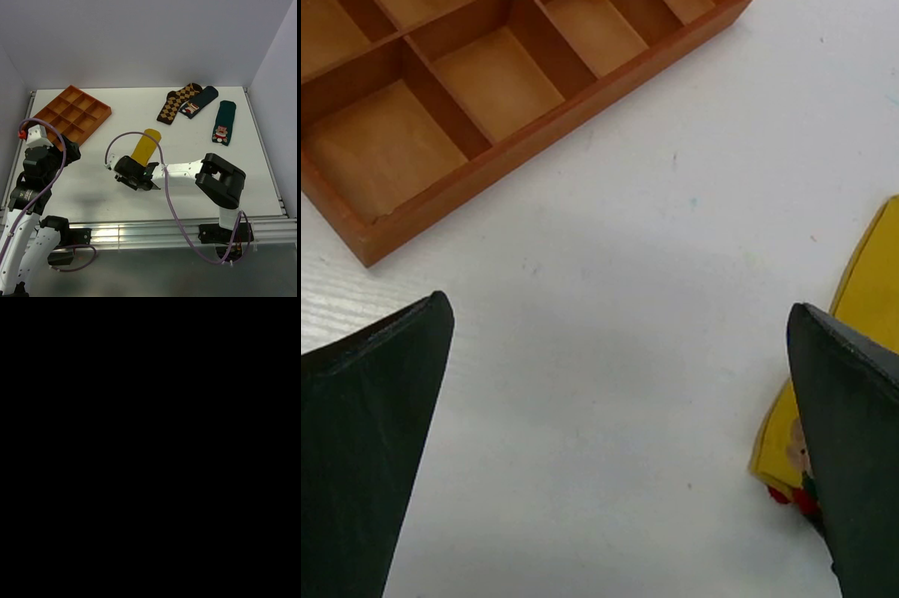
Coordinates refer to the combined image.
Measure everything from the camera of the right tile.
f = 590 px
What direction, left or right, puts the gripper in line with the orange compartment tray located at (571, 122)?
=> Looks like left.
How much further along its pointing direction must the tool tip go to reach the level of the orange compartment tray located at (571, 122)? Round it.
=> Still 22 cm.
